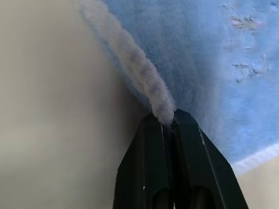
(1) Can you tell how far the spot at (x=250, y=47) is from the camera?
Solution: 11.8 centimeters
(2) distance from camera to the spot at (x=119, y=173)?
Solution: 6.3 centimeters
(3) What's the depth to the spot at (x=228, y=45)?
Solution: 11.2 centimeters
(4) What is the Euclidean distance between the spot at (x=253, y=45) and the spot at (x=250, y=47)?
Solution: 0.3 centimeters
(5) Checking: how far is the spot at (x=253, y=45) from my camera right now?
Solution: 12.0 centimeters
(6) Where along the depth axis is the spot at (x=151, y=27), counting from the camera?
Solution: 9.6 centimeters
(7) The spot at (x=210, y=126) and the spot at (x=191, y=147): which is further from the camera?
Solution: the spot at (x=210, y=126)
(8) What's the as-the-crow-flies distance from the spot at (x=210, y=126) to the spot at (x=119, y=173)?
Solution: 6.0 centimeters
